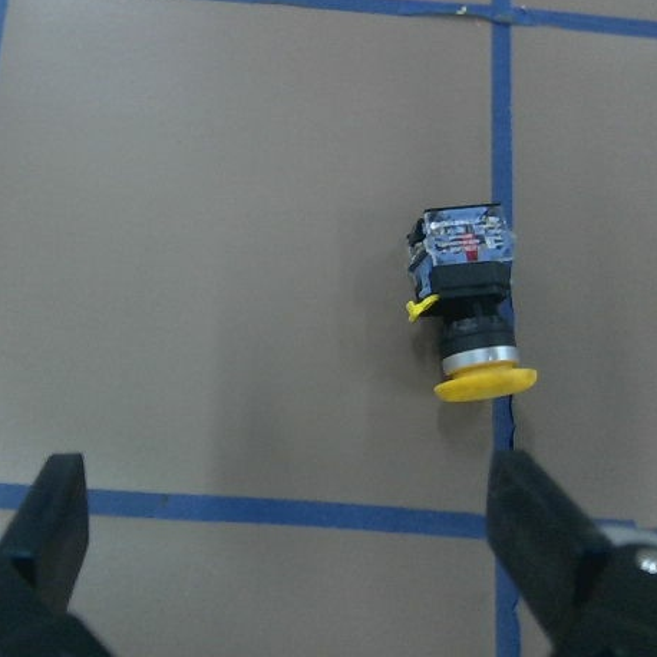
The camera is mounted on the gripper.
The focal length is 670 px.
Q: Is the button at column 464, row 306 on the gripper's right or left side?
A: Right.
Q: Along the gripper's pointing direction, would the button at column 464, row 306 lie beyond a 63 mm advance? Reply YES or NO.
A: YES.
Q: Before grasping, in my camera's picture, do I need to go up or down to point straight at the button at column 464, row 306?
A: Up.
